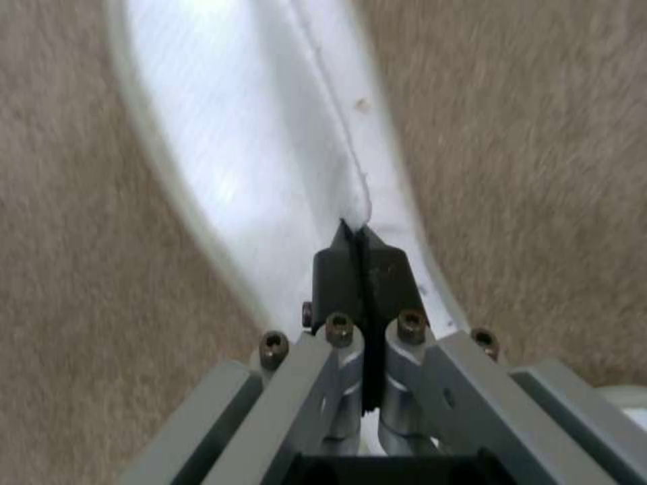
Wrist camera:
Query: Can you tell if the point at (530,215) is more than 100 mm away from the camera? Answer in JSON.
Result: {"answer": true}
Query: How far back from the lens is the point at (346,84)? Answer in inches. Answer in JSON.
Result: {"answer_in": 6.8}
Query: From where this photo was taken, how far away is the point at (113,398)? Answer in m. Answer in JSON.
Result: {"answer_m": 0.235}
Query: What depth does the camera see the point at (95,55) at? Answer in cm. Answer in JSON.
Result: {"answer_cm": 19.0}
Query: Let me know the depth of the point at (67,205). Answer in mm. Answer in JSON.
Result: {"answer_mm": 212}
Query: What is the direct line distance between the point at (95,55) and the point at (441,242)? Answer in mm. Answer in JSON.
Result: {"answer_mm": 215}
